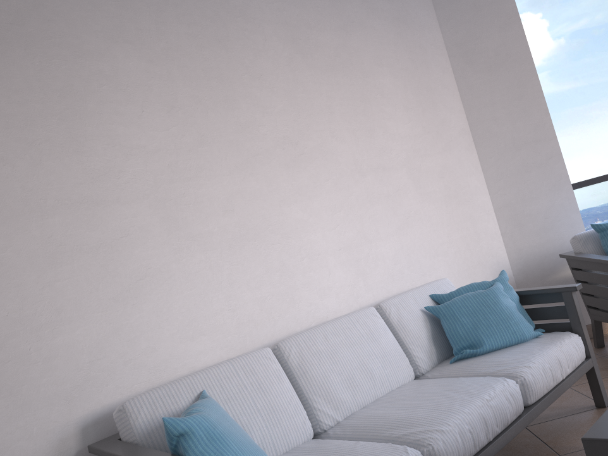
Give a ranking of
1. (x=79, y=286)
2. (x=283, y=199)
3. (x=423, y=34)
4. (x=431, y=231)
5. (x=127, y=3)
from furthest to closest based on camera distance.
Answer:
(x=423, y=34), (x=431, y=231), (x=283, y=199), (x=127, y=3), (x=79, y=286)

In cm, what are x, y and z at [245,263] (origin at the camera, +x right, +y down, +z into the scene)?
(-26, 16, 248)

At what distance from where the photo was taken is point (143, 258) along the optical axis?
216 cm

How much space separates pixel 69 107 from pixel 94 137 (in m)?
0.14

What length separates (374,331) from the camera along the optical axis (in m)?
2.58

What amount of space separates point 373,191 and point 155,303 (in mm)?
1507

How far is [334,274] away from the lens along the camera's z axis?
2838 mm

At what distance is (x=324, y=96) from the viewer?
3.10m

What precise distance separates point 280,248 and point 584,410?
5.50 ft

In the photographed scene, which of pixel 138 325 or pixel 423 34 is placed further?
pixel 423 34

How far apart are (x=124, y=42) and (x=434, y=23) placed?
2591 millimetres

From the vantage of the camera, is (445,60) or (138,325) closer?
(138,325)

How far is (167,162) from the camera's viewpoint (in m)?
2.33

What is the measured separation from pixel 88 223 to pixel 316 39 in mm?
1763

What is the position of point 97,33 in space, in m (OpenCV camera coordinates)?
(-0.83, -0.78, 2.25)

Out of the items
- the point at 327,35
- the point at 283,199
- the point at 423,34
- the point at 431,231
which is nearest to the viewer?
the point at 283,199

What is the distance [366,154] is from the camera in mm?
3234

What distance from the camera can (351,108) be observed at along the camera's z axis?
324cm

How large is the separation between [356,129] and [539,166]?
1.66 m

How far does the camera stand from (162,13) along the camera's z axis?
98.1 inches

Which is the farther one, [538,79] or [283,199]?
[538,79]

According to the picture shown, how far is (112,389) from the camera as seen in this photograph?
1968mm

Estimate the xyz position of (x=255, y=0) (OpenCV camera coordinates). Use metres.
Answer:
(-0.25, -1.18, 2.91)
